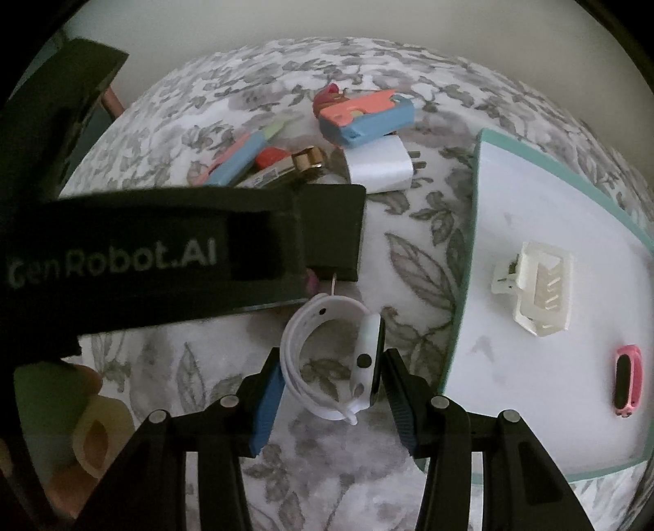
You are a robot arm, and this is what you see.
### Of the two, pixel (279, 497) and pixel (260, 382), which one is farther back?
I'd go with pixel (279, 497).

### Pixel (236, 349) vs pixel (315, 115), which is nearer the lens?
Closer: pixel (236, 349)

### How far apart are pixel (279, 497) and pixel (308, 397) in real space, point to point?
Estimated: 3.2 inches.

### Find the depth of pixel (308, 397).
3.9 inches, roughly.

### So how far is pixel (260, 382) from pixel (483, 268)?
Close to 5.5 inches.

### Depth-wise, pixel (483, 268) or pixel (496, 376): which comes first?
Pixel (496, 376) is in front.

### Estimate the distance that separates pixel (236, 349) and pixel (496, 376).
They're about 6.2 inches apart.

